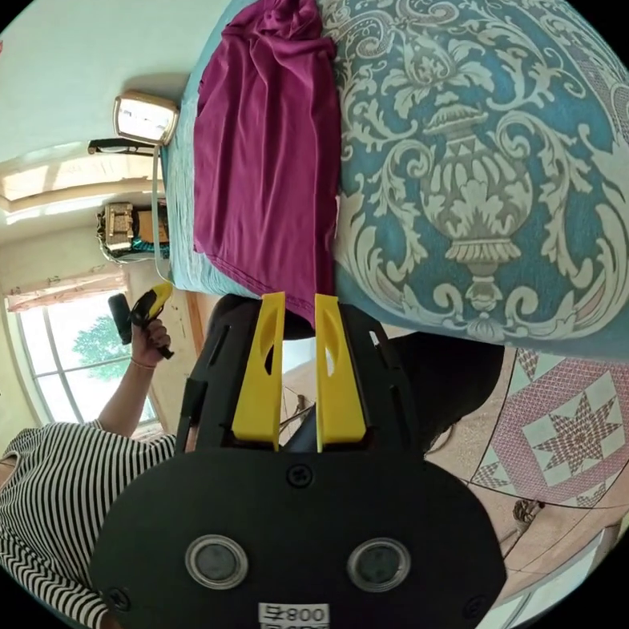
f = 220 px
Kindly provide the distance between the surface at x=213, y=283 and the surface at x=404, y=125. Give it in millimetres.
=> 473
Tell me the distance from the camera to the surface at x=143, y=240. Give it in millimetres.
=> 1910
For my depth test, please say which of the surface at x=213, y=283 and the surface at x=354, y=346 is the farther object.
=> surface at x=213, y=283
